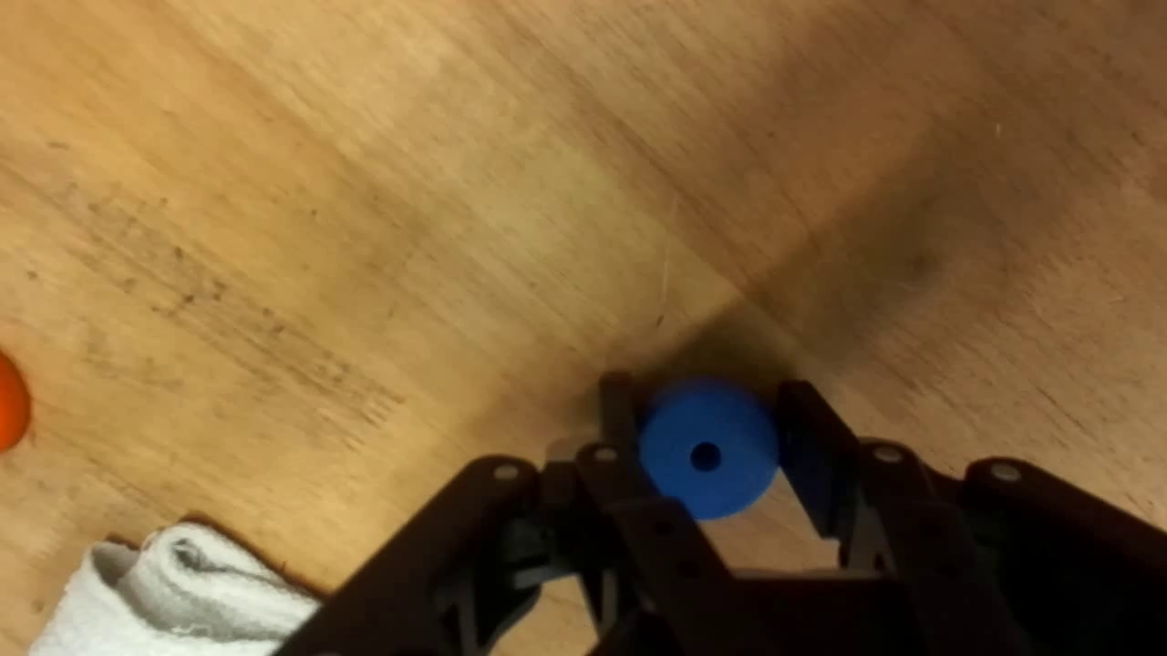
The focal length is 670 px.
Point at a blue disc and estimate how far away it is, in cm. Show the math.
Position in the image: (711, 434)
Edges: (672, 390), (750, 504)
Size in pixels = sqrt((750 - 672)^2 + (504 - 390)^2) = 138 px
Actual size ≈ 3.5 cm
Depth = focal length * actual size / size in pixels = 670 * 3.5 / 138 = 17.0 cm
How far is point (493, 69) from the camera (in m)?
0.151
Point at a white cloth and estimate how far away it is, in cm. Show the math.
Position in the image: (184, 598)
Edges: (66, 589), (297, 589)
Size in pixels = 297 - 66 = 231 px
Actual size ≈ 6.2 cm
Depth = focal length * actual size / size in pixels = 670 * 6.2 / 231 = 18.0 cm
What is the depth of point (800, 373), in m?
0.169
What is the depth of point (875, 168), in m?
0.153
